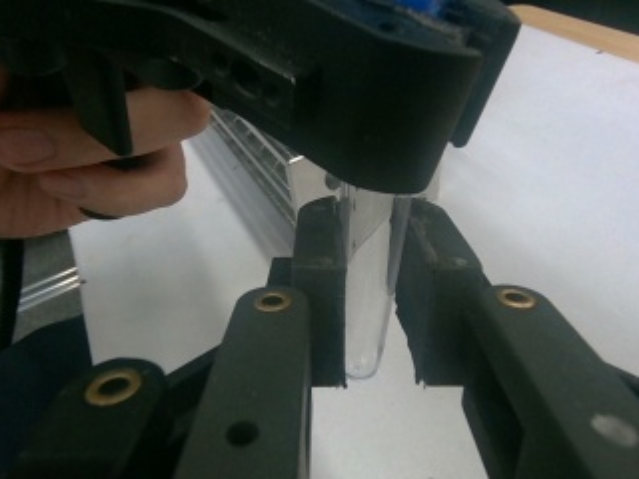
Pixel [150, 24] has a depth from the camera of 79 millimetres.
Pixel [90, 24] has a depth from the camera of 80 millimetres.
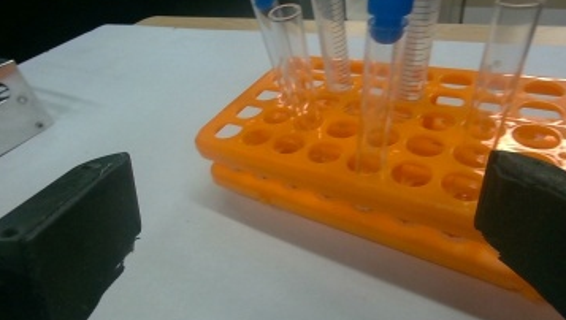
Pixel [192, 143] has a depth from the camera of 298 millimetres.
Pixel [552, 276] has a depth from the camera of 70 millimetres.
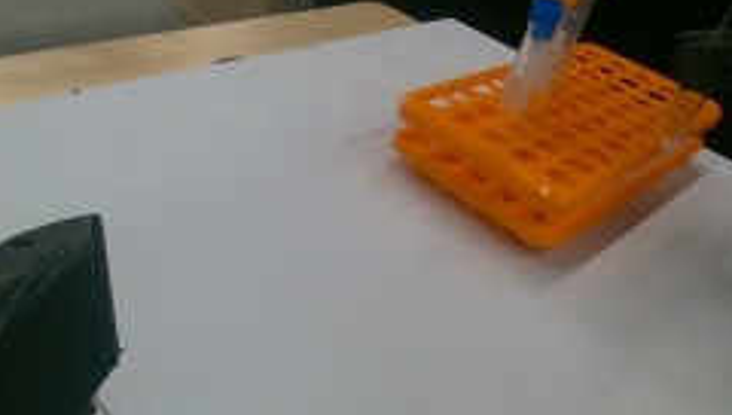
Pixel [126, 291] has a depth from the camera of 294 millimetres.
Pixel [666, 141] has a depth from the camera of 423 millimetres.
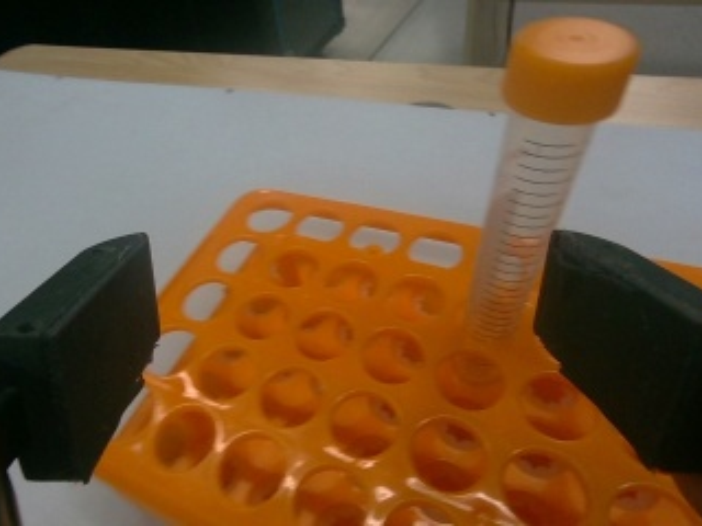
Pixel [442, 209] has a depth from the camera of 254 millimetres.
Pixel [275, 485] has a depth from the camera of 119 millimetres.
